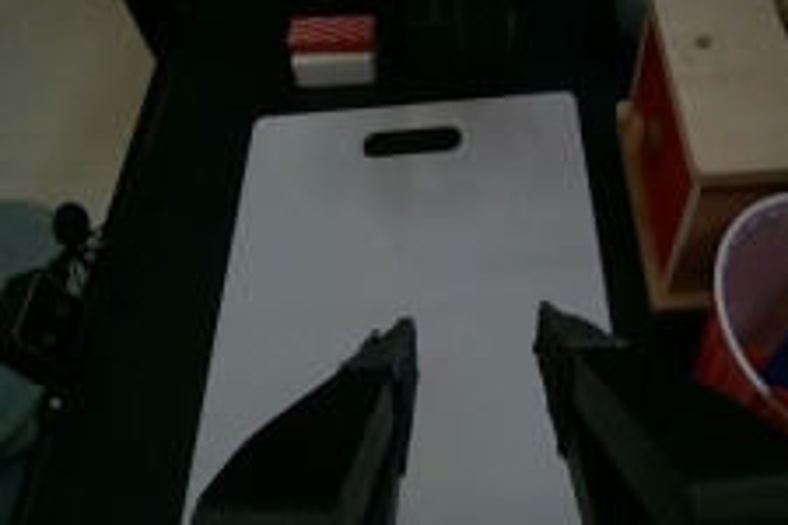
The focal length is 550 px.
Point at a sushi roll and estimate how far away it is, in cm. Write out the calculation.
Location: (330, 50)
Edges: (288, 50), (372, 50)
Apparent size = 372 - 288 = 84 px
Physical size ~ 7.4 cm
Distance = focal length * physical size / apparent size = 550 * 7.4 / 84 = 48.5 cm
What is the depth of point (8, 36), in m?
1.94
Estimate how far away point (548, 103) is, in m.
0.45
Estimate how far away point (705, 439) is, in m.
0.08
